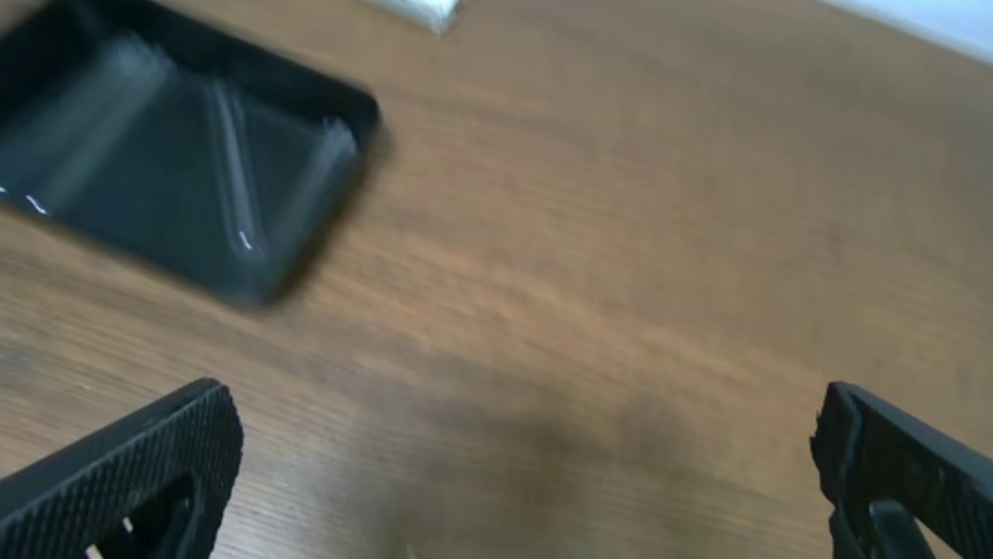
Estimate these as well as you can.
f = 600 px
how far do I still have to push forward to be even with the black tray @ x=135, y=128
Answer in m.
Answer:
The along-axis distance from the fingertips to the black tray works out to 0.234 m.
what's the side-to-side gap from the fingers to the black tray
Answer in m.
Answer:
Measured left/right from the fingertips, the black tray sits 0.216 m to the left.
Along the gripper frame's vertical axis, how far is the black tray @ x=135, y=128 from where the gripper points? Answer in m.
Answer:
The up/down offset of the black tray @ x=135, y=128 from the tool axis, in the gripper frame, is 0.028 m down.
